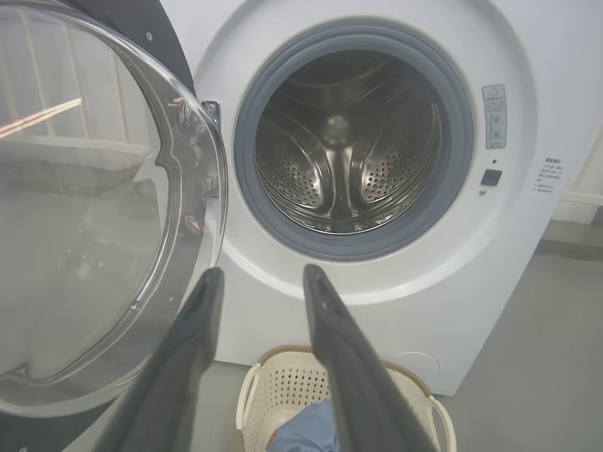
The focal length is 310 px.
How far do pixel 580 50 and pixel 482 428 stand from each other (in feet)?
1.97

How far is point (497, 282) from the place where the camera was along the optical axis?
1.569 feet

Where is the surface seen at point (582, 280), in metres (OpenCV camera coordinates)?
(0.917, 0.178, 1.056)

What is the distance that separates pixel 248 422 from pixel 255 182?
336mm

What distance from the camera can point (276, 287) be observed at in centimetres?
50.9

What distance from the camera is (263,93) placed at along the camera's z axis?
385 millimetres

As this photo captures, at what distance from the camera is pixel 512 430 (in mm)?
572

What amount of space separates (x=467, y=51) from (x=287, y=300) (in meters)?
0.42

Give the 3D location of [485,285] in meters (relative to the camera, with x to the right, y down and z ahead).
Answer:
(0.273, 0.090, 0.482)

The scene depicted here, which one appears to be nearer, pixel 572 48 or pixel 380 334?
pixel 572 48

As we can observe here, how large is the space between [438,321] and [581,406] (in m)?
0.41

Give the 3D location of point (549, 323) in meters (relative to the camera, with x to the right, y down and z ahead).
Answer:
(0.650, 0.256, 0.847)

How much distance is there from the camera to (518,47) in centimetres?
34.4

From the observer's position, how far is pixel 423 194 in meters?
0.46

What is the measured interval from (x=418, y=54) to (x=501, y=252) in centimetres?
29.3

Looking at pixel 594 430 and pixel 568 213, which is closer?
pixel 594 430

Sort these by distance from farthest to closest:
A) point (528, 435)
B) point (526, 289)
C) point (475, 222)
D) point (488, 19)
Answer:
point (526, 289) → point (528, 435) → point (475, 222) → point (488, 19)

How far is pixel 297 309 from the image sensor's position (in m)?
0.53

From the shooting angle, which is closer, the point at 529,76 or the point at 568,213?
the point at 529,76

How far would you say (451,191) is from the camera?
43.5 centimetres

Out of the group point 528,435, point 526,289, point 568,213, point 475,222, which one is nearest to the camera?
point 475,222

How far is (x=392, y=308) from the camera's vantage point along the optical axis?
0.51 meters

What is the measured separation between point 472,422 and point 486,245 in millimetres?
357
